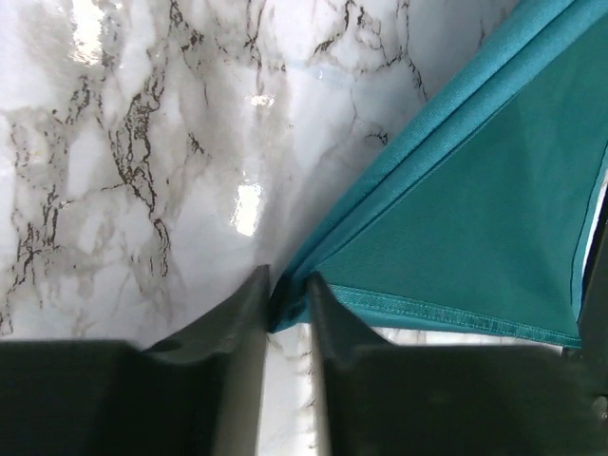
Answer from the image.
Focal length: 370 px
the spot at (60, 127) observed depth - 112 mm
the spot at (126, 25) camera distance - 114 mm
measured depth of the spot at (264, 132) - 141 mm
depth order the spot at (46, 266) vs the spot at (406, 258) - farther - the spot at (406, 258)
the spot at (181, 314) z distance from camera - 141 mm
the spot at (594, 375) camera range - 312 mm
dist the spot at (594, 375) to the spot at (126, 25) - 405 mm
